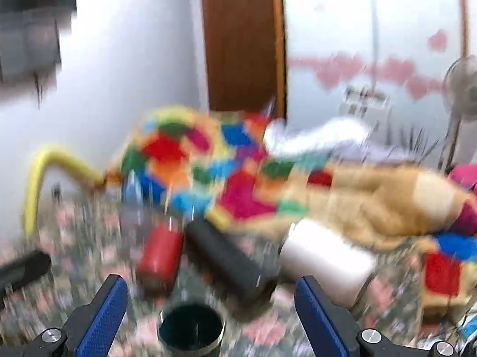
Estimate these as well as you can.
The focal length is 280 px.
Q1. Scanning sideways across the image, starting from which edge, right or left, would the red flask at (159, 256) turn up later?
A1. Right.

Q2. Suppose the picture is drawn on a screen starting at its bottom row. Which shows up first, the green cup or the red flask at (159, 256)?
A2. The green cup.

